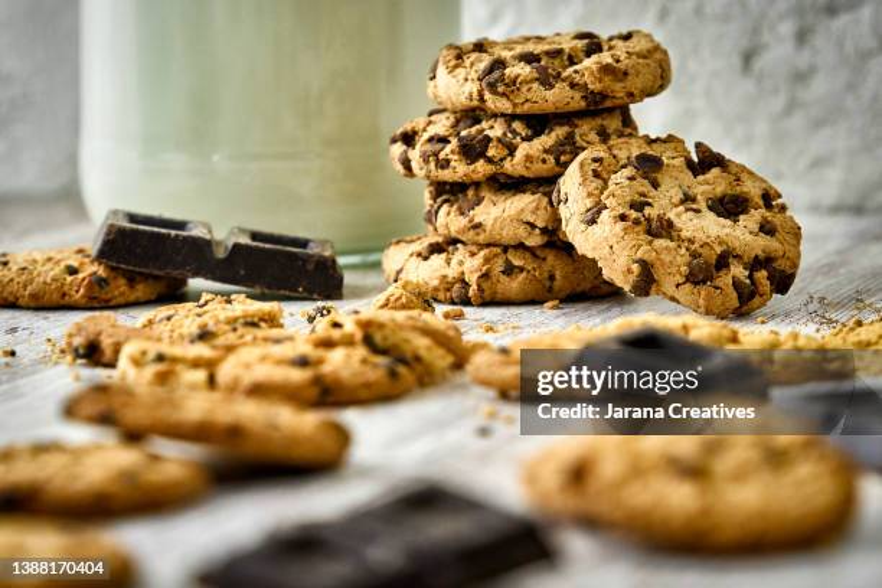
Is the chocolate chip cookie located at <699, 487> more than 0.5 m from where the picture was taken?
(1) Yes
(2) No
(2)
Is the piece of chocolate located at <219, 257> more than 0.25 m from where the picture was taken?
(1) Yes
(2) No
(1)
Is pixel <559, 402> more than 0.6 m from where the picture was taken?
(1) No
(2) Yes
(1)
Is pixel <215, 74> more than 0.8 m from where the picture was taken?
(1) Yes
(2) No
(2)
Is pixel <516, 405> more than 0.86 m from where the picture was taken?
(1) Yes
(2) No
(2)
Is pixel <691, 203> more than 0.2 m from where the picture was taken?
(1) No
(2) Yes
(2)
